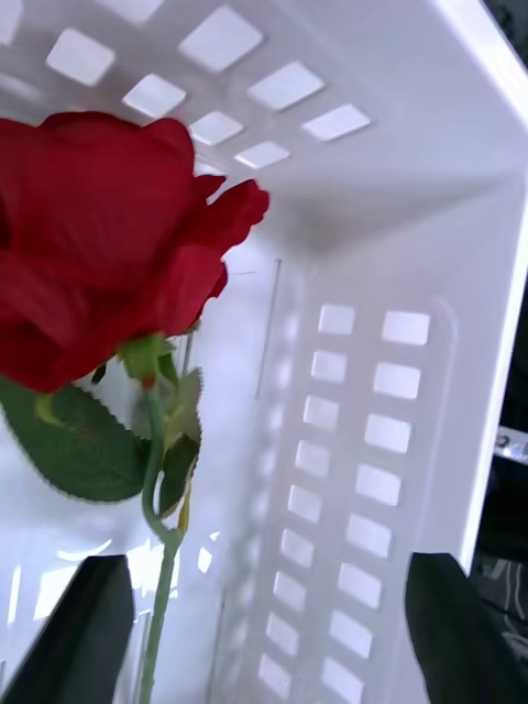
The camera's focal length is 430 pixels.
1. Could you check if the white box at (439,197) is closer to the camera than 8 centimeters?
No
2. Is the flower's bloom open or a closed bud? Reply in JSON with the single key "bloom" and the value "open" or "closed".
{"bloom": "open"}
3. Which lies at a shorter distance from the camera: pixel (87,406) or pixel (28,625)?
pixel (87,406)
4. Which is farther from the spot the photo was taken from, pixel (153,101) or pixel (162,233)?
pixel (153,101)
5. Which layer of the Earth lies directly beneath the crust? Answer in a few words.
The mantle
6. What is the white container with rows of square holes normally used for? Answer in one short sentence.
It is normally used for storing or carrying things.
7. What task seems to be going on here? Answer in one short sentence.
A gripper seems to be picking up a red flower from a white basket or putting it there.
